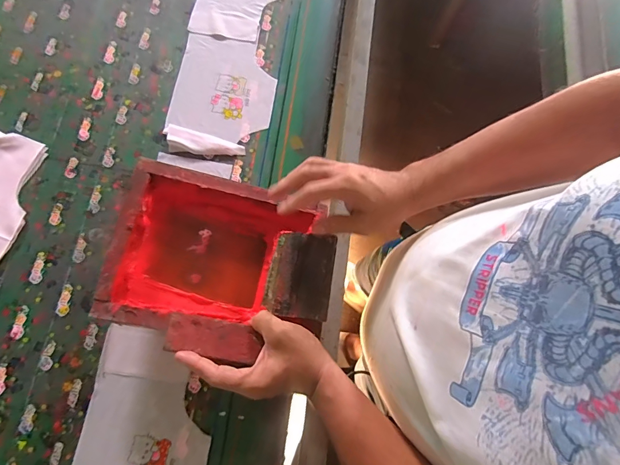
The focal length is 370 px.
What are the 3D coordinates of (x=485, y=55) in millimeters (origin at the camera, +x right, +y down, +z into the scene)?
(766, -778, 1676)

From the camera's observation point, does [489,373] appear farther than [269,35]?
No

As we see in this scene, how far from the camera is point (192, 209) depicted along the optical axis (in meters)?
0.512

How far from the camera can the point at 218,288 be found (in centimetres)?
50.2

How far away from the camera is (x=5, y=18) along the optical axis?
62.7 cm

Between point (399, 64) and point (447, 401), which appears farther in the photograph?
point (399, 64)

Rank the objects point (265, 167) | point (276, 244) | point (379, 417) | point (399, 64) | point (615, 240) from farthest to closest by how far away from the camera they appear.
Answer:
point (399, 64)
point (265, 167)
point (276, 244)
point (379, 417)
point (615, 240)

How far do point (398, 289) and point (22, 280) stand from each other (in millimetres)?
517

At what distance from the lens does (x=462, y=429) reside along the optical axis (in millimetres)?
292

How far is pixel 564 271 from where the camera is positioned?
0.850 ft

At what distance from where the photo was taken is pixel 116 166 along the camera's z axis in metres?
0.565

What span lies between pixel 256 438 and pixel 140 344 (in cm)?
20.3

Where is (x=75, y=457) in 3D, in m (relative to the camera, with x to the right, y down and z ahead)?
(-0.296, 0.284, 0.451)

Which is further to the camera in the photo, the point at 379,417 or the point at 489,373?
the point at 379,417

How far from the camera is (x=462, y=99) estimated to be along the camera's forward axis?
5.821 ft

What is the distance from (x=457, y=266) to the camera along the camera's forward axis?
1.154ft

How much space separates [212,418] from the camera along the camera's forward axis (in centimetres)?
48.0

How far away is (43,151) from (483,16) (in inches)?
66.88

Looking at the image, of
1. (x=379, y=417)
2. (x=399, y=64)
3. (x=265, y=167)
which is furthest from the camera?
(x=399, y=64)

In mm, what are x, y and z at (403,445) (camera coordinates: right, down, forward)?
(98, 225, 397)

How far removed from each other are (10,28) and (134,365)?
0.624 meters

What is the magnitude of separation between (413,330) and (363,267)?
0.505m

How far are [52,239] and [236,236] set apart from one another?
0.272m
